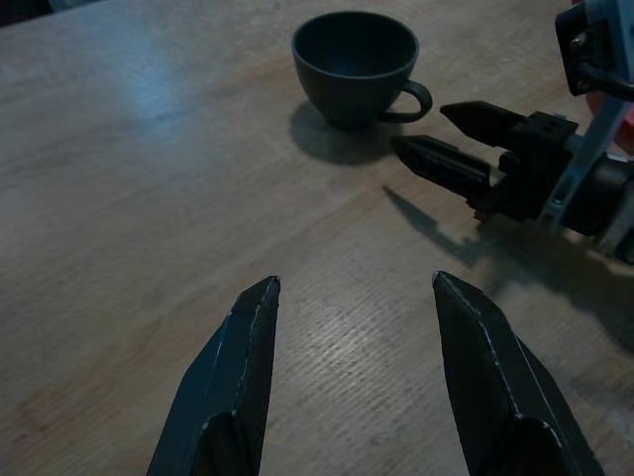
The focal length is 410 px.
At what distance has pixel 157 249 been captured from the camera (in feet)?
0.916

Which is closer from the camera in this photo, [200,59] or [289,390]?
[289,390]

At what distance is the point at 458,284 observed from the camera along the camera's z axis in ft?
0.327

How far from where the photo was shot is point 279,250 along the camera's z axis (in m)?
0.279

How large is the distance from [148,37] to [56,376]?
354mm

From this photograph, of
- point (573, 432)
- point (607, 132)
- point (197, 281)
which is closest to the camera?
point (573, 432)

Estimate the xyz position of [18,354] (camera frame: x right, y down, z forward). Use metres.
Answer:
(-0.178, 0.068, 0.238)

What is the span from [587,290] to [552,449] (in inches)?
9.59

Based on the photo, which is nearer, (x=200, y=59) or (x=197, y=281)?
(x=197, y=281)

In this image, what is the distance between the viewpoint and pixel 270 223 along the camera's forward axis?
292 millimetres

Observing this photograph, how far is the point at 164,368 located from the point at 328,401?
0.313 ft

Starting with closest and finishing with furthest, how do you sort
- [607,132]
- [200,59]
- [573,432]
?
1. [573,432]
2. [607,132]
3. [200,59]

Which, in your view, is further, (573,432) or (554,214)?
(554,214)

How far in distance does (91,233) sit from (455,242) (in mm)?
256

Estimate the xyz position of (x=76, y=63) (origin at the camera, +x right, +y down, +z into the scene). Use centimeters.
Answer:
(-24.3, -17.2, 40.2)

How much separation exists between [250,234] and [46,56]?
31.6 centimetres

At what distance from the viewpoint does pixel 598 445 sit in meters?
0.218

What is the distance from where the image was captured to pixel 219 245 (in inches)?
11.07

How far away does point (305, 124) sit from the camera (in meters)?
0.348

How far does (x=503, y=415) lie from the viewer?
2.70 inches

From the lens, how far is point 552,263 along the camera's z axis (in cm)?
27.4

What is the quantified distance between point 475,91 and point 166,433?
1.315 feet

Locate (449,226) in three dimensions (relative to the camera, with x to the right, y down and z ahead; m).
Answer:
(0.091, -0.008, 0.291)
